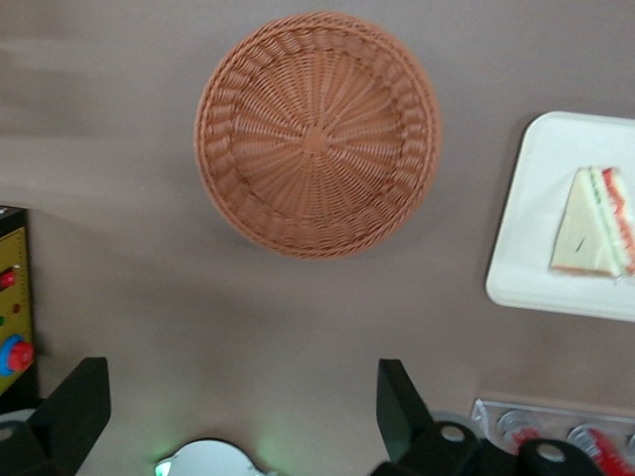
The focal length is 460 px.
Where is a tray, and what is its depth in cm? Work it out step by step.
Location: (536, 238)
Endpoints: (568, 313), (590, 115)
Size in the image = √((590 - 568)² + (313 - 115)²) = 199 px
Physical size ≈ 27.1 cm
Distance from the camera = focal length × physical size / size in the image = 460 × 27.1 / 199 = 62.6 cm
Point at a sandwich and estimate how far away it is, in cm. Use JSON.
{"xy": [595, 226], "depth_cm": 60.1}
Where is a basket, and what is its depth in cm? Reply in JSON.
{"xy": [318, 134], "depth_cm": 57.9}
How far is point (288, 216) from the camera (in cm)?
61.4
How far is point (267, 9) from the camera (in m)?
0.56
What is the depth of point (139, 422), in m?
0.75
